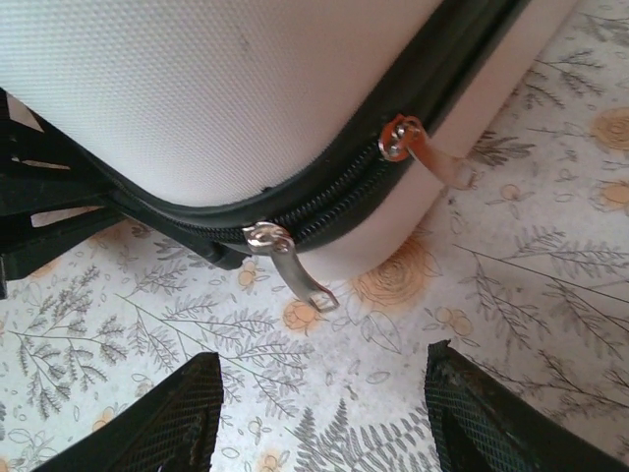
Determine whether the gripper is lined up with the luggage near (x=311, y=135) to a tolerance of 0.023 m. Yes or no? No.
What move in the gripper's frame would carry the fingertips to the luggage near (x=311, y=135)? Left 0.003 m, up 0.051 m and forward 0.032 m.
